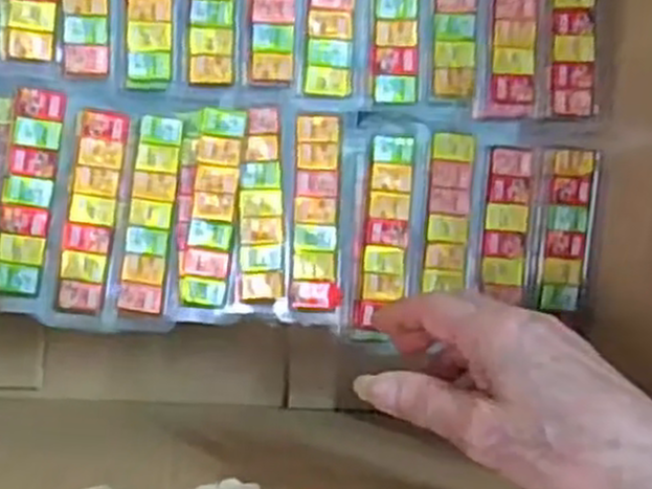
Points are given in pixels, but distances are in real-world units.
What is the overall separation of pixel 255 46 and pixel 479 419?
11.35 inches

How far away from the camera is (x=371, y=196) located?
530 millimetres

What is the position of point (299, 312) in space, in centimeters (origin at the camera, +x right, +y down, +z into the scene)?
(-1.7, 4.3, 52.6)

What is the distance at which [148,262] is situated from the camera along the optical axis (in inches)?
19.90

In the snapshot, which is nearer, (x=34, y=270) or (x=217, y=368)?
(x=34, y=270)

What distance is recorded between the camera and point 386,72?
1.731 feet

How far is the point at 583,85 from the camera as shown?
0.54 m

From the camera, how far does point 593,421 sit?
305 mm

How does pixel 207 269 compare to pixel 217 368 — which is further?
pixel 217 368

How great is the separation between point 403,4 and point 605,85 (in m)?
0.14

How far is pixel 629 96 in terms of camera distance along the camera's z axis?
524mm

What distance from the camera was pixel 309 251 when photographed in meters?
0.52

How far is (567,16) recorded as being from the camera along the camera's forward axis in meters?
0.54

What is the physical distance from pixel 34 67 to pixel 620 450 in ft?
1.24

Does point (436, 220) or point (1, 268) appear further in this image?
point (436, 220)

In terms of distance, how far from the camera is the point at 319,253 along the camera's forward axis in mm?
524

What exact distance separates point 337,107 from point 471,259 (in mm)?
127

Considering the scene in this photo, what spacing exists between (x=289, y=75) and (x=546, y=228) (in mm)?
187

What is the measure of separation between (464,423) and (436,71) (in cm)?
27.0

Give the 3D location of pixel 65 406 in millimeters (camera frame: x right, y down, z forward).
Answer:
(-171, 106, 541)

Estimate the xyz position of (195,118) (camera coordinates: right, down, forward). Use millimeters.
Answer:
(-80, -76, 507)
